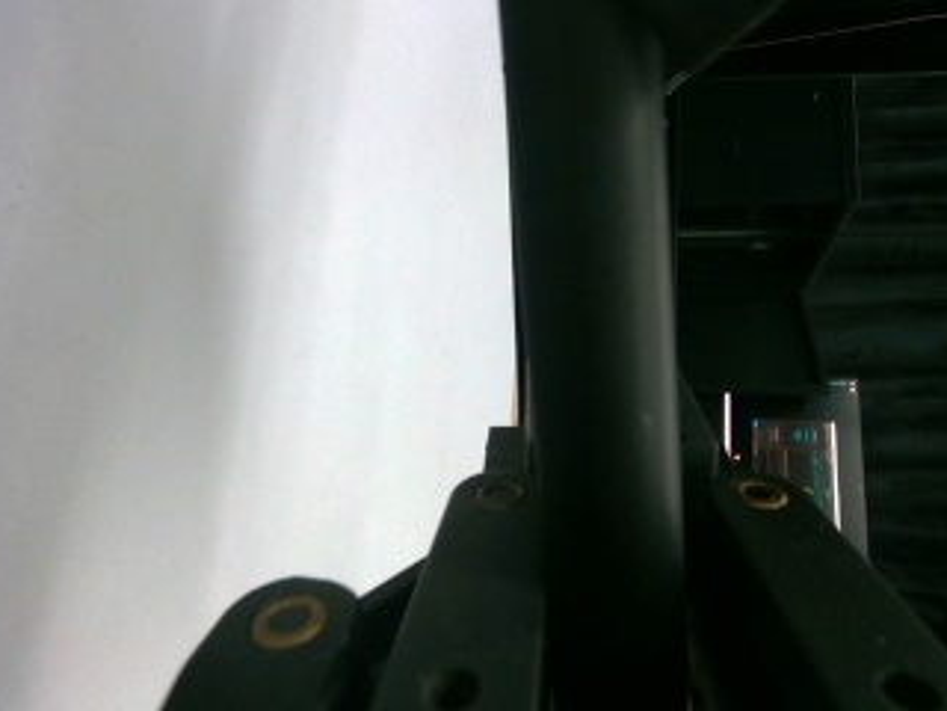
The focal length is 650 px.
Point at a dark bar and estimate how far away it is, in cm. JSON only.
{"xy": [581, 51], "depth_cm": 5.3}
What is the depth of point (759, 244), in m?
2.006
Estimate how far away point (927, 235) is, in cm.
228.1
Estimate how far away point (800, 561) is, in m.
0.062
